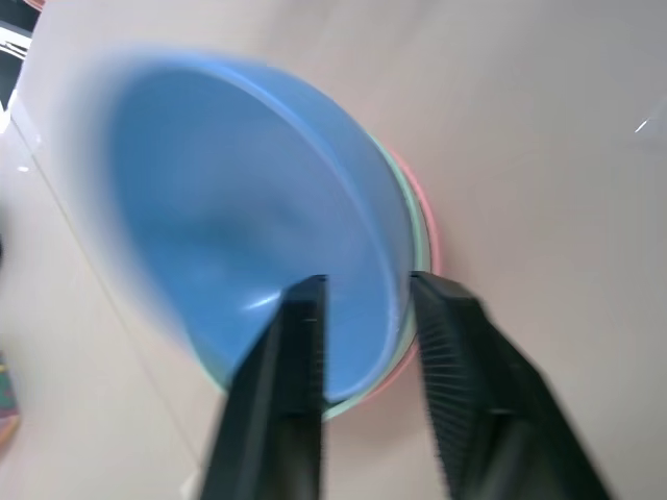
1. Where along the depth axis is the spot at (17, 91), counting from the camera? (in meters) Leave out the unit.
0.500
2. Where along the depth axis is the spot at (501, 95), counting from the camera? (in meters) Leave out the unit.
0.197
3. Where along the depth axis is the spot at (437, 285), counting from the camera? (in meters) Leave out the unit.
0.087
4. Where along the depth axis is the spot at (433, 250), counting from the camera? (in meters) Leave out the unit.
0.207
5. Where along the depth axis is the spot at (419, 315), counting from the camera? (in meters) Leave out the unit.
0.092
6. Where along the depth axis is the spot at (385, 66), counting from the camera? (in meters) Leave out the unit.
0.230
